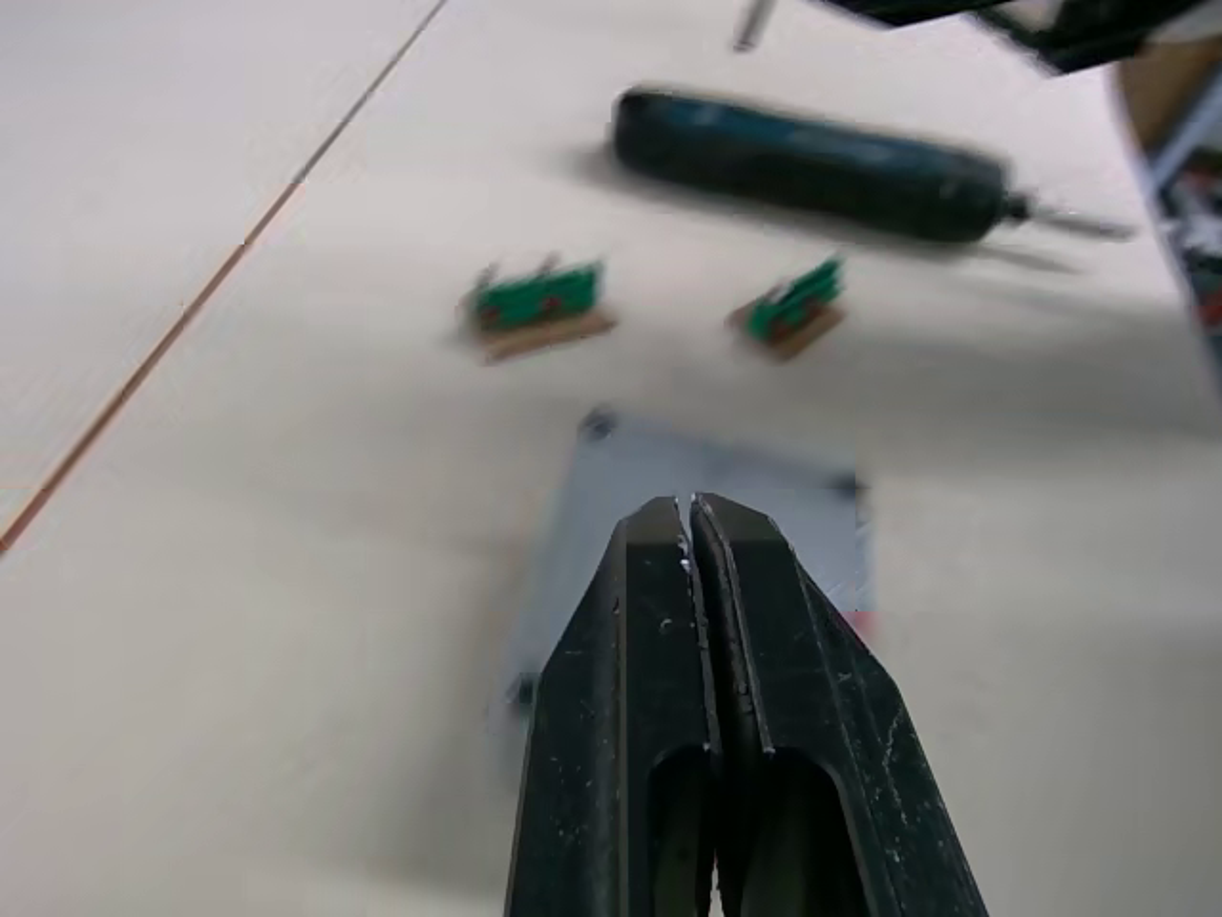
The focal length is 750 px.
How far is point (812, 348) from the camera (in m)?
0.29
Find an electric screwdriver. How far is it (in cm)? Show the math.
Pixel: (814, 167)
Edges: (860, 223), (880, 130)
Apparent span = sqrt((880 - 860)^2 + (223 - 130)^2) = 95 px
Physical span: about 3.9 cm
Depth = focal length * physical span / apparent span = 750 * 3.9 / 95 = 30.8 cm
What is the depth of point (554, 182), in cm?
32.2
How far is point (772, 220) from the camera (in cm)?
32.6
